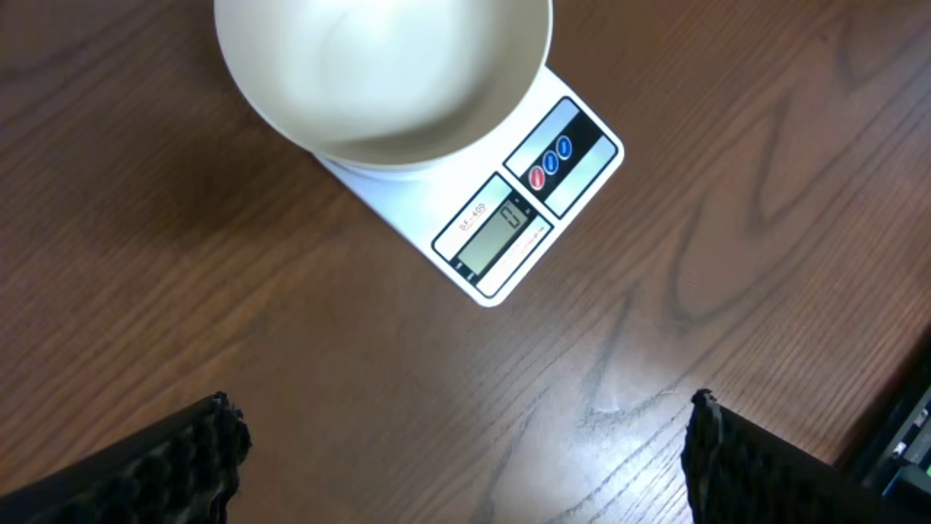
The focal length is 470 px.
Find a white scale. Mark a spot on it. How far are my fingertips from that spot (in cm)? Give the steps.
Where the fingertips would meet: pixel (463, 429), depth ≈ 9.5 cm
White scale: pixel (483, 210), depth ≈ 31.6 cm
Ahead = object depth - fingertip depth = 31.6 - 9.5 = 22.1 cm
Right of the fingertips ≈ 1.1 cm
Down from the fingertips ≈ -6.8 cm
Total distance = sqrt(ahead^2 + right^2 + down^2) = sqrt(22.1^2 + 1.1^2 + (-6.8)^2) = 23.1 cm
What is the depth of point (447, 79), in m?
0.297
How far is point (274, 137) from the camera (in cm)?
32.6
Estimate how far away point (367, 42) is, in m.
0.294
